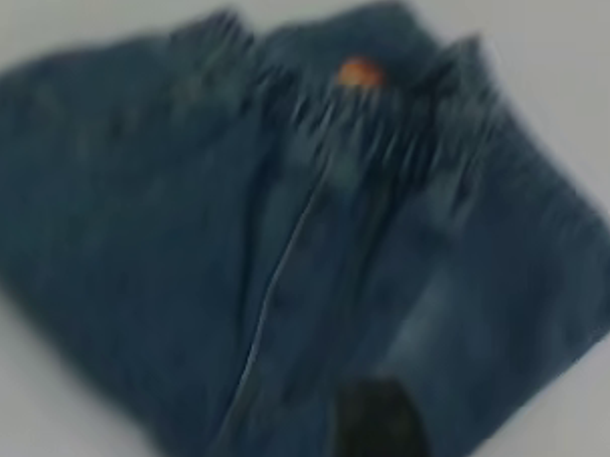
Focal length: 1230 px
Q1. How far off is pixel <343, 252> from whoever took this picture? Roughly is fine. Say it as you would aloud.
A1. sixty-one centimetres

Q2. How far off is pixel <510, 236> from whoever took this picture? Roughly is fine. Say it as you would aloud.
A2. sixty-five centimetres

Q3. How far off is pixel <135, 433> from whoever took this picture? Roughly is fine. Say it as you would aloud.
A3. fifty-eight centimetres

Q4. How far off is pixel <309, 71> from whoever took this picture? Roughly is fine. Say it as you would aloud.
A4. sixty-five centimetres

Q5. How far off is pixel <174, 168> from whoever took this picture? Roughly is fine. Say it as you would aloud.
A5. sixty-two centimetres

